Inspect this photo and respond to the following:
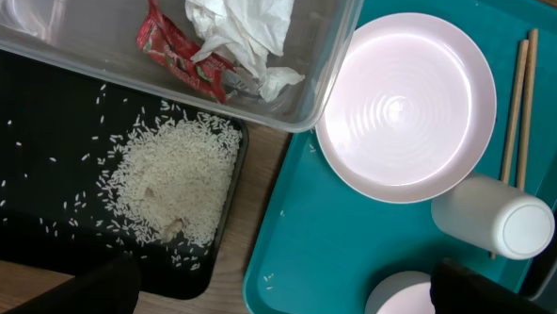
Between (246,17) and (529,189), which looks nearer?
(246,17)

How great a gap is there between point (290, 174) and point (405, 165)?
0.125 meters

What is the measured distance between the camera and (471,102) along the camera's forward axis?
0.317 meters

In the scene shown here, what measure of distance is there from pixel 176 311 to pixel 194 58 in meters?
0.269

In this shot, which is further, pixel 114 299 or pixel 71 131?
pixel 71 131

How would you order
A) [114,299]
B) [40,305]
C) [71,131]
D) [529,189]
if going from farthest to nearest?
[529,189] > [71,131] > [114,299] > [40,305]

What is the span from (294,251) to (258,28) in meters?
0.225

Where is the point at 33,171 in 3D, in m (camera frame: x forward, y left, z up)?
(0.308, 0.244, -0.014)

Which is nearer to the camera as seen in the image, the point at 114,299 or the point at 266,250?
the point at 114,299

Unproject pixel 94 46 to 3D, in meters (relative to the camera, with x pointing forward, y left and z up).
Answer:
(0.299, 0.177, 0.106)

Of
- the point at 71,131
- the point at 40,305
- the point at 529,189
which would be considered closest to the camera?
the point at 40,305

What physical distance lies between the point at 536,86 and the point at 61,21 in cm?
49.2

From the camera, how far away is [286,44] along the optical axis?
0.965 feet

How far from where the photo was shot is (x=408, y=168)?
32.3cm

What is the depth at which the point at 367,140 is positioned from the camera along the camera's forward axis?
12.49 inches

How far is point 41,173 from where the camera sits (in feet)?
1.014

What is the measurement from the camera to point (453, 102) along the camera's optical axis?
318 millimetres

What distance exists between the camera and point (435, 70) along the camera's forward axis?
31.3 cm

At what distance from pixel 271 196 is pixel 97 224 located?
0.182 metres

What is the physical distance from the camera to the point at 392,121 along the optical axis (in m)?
0.317

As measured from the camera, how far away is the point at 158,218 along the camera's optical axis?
0.318m

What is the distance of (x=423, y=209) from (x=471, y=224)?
0.202 ft

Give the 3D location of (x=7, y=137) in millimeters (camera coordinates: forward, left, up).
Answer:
(304, 265, 19)
